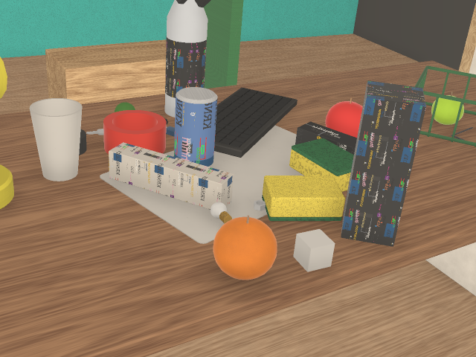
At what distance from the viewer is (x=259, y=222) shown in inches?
29.02

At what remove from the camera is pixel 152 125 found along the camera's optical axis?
1.067 metres

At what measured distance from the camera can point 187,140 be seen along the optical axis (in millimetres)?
968

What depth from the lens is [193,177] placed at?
0.878 m

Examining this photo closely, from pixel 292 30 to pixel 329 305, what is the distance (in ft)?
11.315

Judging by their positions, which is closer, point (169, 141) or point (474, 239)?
point (474, 239)

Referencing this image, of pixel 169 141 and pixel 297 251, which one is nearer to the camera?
pixel 297 251

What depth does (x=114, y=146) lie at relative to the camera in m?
1.005

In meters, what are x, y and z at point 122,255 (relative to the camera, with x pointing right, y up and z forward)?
(-0.147, -0.098, 0.776)

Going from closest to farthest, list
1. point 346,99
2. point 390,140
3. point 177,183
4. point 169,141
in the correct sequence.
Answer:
point 390,140 → point 177,183 → point 169,141 → point 346,99

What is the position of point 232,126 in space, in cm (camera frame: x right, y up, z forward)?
(-1.0, 9.7, 112.9)

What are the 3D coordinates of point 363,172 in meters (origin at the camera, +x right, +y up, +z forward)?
(0.164, 0.008, 0.801)

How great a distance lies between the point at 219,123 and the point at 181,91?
186mm

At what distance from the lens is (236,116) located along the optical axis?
1171 millimetres

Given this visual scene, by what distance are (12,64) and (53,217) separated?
3447 mm

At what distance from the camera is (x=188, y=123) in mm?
954

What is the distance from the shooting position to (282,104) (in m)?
1.247

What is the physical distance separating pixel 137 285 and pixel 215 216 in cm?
17.6

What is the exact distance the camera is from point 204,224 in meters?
0.852

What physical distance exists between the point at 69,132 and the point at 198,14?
0.358m

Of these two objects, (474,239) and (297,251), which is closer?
(297,251)

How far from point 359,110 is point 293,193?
12.21 inches

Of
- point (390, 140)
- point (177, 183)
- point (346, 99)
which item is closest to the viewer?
point (390, 140)
